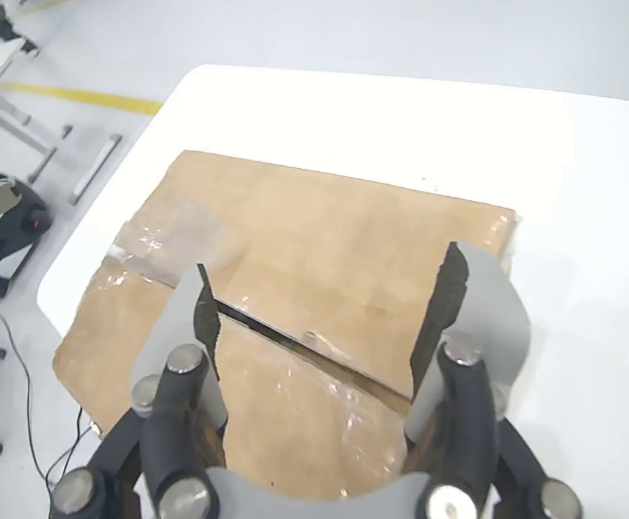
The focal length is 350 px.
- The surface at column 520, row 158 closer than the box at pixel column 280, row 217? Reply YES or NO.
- NO.
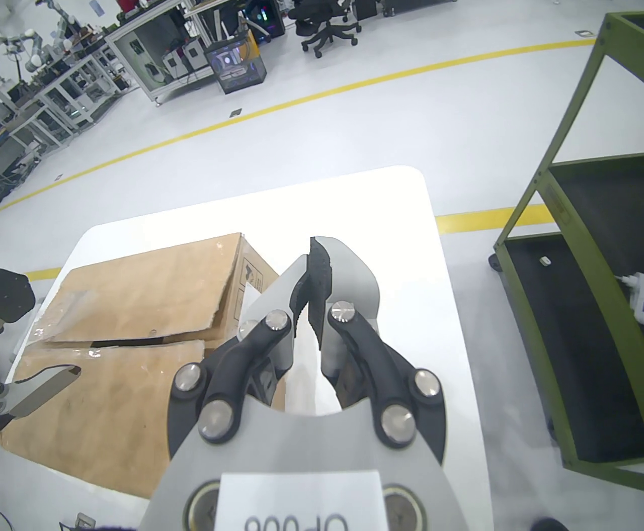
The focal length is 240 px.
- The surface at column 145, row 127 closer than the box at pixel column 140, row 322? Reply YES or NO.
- NO.
